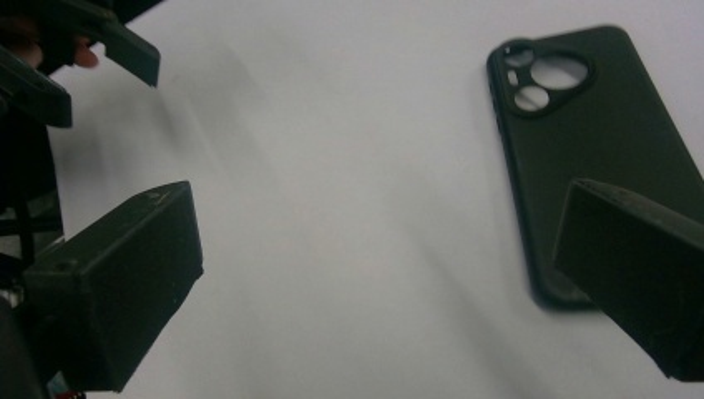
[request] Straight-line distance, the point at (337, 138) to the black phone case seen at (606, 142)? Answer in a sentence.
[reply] The real-world distance between the point at (337, 138) and the black phone case seen at (606, 142) is approximately 15.0 cm.
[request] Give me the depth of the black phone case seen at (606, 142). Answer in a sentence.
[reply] Seen from the camera, the black phone case seen at (606, 142) lies at a depth of 17.7 cm.
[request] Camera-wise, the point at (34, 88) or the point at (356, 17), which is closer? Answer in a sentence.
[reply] Measured from the camera, the closer of the point at (34, 88) and the point at (356, 17) is the point at (34, 88).
